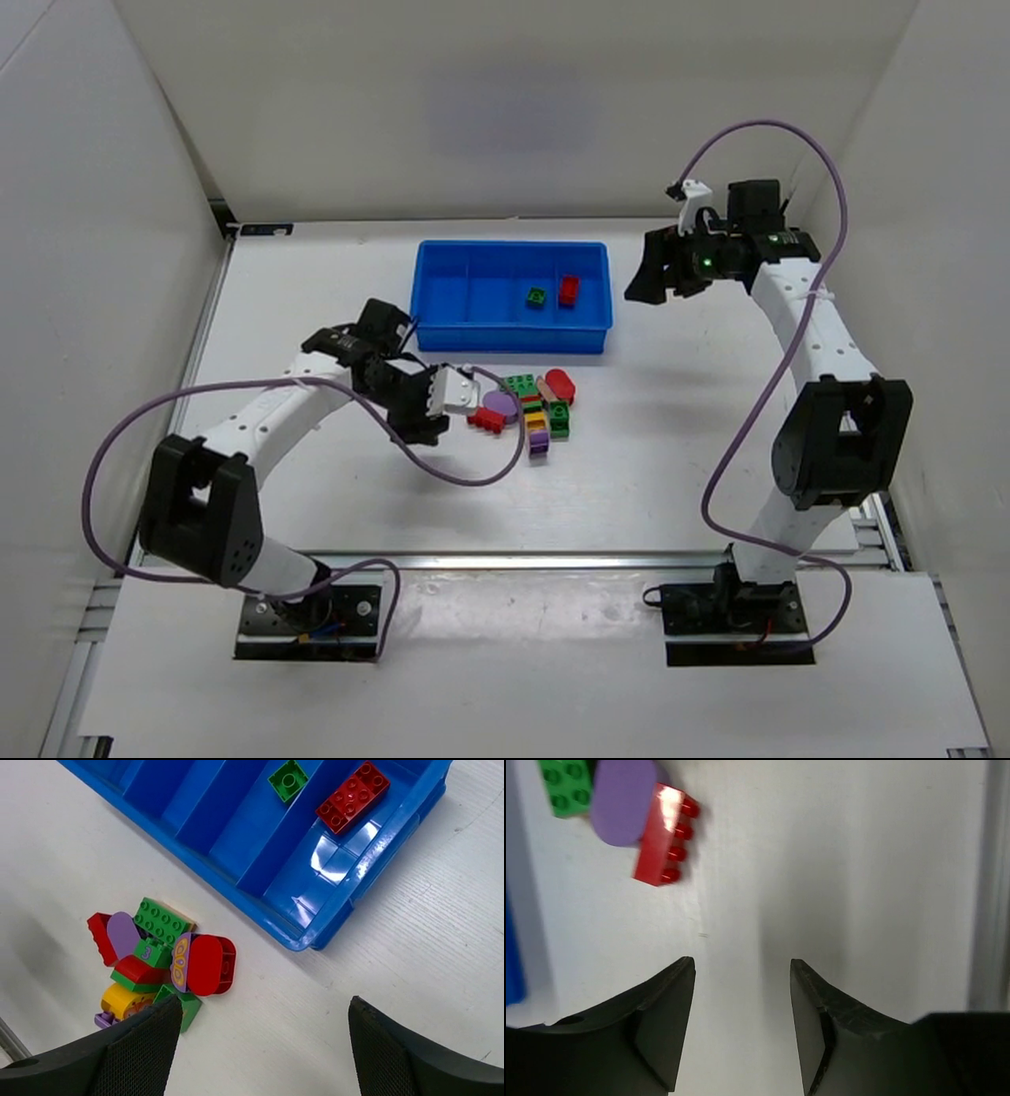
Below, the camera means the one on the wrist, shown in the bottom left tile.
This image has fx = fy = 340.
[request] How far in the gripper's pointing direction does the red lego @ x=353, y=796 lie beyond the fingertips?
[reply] The red lego @ x=353, y=796 is 22.9 cm ahead.
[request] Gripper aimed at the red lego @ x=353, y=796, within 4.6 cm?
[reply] no
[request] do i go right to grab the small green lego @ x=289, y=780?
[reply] yes
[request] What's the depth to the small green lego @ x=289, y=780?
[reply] The camera is 32.9 cm from the small green lego @ x=289, y=780.
